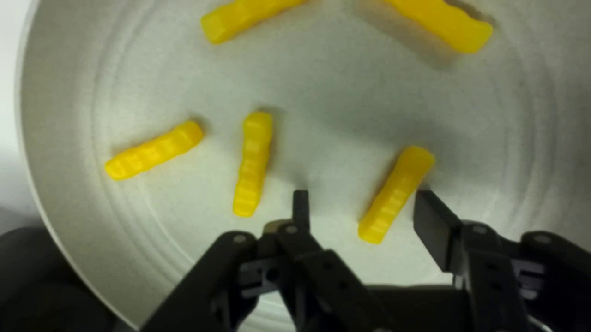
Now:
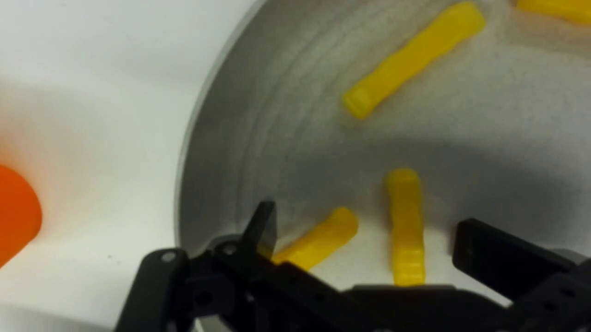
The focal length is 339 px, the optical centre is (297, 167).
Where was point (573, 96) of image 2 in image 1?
[388, 74]
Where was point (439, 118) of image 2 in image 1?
[285, 62]
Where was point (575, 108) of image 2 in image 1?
[388, 85]
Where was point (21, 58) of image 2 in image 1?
out of view
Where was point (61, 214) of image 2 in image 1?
out of view
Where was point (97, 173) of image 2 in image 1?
out of view
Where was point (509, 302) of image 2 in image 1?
on the gripper
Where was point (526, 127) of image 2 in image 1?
[349, 91]
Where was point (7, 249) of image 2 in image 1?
out of view
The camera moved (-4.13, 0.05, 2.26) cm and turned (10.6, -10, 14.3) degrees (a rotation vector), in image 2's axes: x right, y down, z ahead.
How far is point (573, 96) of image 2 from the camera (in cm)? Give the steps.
Same point in image 1: (388, 74)
Lens distortion: small
With the camera's turn undone = (388, 74) rotated by (-10.6, 10, -14.3) degrees = (430, 108)
Shift in x = 430 - 573 = -143 px
Pixels from centre = 430 - 297 = 133 px
Depth = (focal length * move right - pixels from centre * move ahead) / shift = (339 * (-4.13) - 133 * 2.26) / (-143) = (-1400.07 - 300.58) / (-143) = -1700.65 / (-143) = 11.9 cm
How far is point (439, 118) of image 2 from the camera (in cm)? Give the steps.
Same point in image 1: (285, 62)
Lens distortion: small
With the camera's turn undone = (285, 62) rotated by (-10.6, 10, -14.3) degrees = (326, 126)
Shift in x = 326 - 439 = -113 px
Pixels from centre = 326 - 297 = 29 px
Depth = (focal length * move right - pixels from centre * move ahead) / shift = (339 * (-4.13) - 29 * 2.26) / (-113) = (-1400.07 - 65.54) / (-113) = -1465.61 / (-113) = 13.0 cm
